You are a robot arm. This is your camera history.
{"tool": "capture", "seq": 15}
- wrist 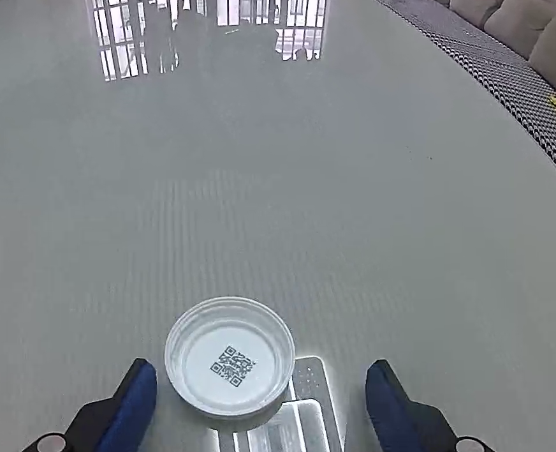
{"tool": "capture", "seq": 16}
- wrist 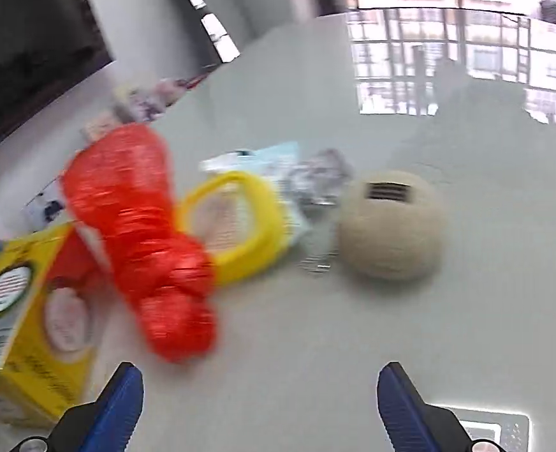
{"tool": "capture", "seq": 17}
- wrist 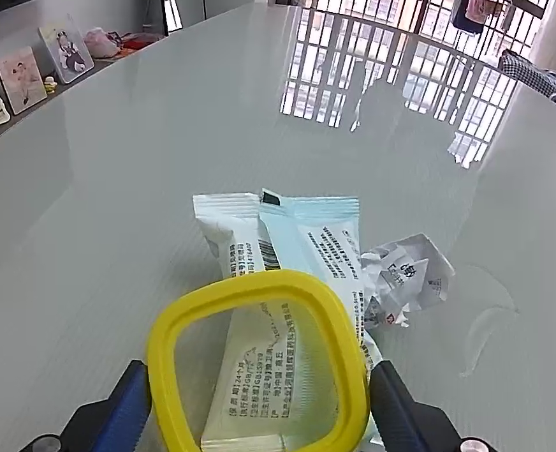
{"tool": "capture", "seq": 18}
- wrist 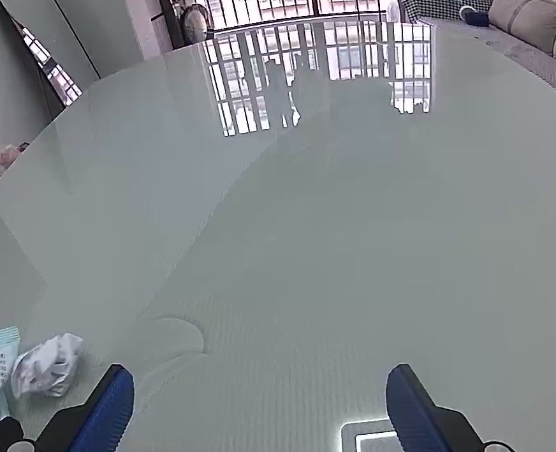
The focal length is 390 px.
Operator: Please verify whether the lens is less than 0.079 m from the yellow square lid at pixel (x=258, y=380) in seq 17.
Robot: No
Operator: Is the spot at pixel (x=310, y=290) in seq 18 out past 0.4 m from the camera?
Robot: No
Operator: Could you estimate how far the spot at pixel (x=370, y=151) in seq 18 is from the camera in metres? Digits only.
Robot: 0.349
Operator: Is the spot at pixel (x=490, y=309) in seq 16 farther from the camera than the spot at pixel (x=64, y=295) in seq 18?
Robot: No
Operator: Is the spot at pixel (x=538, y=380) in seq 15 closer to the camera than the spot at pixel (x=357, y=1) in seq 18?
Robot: Yes
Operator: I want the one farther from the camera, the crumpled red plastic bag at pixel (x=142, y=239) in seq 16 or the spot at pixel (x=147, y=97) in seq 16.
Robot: spot at pixel (x=147, y=97) in seq 16
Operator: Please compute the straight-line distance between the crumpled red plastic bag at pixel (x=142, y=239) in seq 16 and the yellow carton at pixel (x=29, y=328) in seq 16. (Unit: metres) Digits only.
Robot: 0.077
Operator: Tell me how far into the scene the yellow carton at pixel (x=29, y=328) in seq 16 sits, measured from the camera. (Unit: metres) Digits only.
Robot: 0.163
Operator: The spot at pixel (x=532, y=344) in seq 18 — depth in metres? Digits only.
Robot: 0.177
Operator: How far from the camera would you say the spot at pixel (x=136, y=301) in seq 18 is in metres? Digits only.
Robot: 0.245
